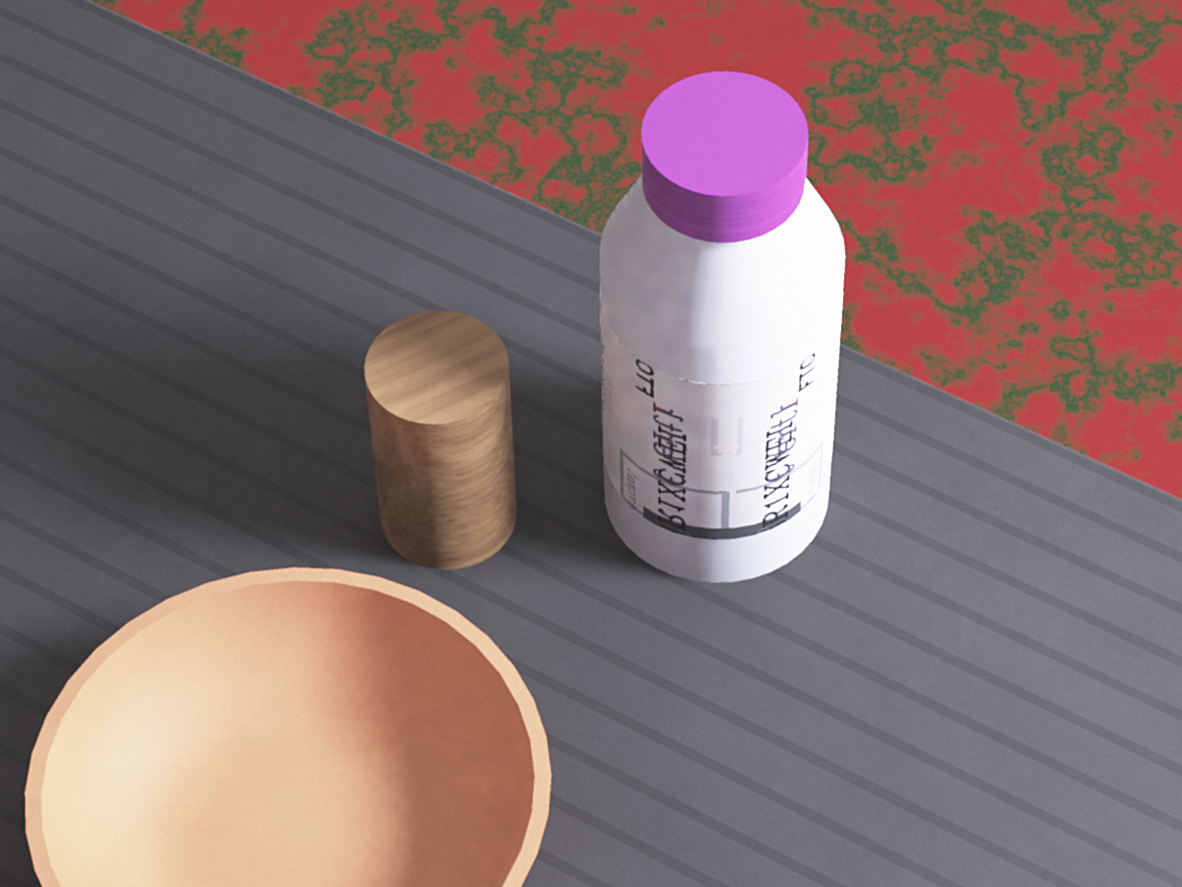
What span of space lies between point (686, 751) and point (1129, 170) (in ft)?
4.126

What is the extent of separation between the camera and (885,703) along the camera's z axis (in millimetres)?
684

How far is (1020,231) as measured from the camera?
1.864 meters

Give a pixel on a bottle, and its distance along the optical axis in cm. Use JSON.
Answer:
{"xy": [720, 335], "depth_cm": 64.0}

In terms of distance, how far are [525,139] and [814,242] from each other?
1.275m

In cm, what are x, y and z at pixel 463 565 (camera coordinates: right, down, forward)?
(-2.6, 2.5, 70.4)

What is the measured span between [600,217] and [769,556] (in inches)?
46.63

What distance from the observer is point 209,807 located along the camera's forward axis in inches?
26.28

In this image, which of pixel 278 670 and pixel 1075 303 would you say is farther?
pixel 1075 303

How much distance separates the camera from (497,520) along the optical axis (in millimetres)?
700

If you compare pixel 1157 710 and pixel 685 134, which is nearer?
pixel 685 134

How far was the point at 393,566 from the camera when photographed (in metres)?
0.706

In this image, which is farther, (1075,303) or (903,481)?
(1075,303)

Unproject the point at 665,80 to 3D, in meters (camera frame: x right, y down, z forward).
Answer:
(0.041, -0.201, 1.933)

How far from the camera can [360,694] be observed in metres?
0.678

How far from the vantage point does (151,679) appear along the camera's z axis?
2.201 ft

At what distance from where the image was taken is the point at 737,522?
0.686 m

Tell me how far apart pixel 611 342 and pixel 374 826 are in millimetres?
103
